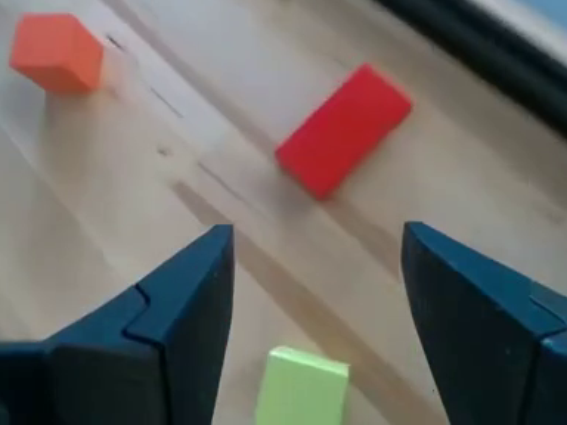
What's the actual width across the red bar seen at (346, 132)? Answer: 31 mm
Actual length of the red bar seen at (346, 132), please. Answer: 64 mm
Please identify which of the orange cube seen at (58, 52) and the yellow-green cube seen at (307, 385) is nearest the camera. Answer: the yellow-green cube
